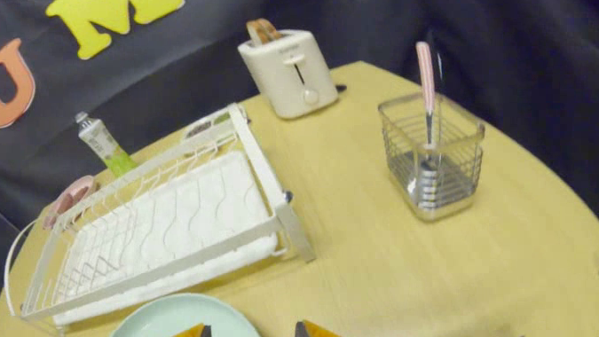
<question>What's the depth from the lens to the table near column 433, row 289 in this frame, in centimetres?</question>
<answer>20.0 centimetres</answer>
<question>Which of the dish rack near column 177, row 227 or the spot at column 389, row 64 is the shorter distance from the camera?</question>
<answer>the dish rack near column 177, row 227</answer>
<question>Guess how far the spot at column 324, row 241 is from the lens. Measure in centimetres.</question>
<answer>27.9 centimetres</answer>
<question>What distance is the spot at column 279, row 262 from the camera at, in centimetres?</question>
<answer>26.5 centimetres</answer>
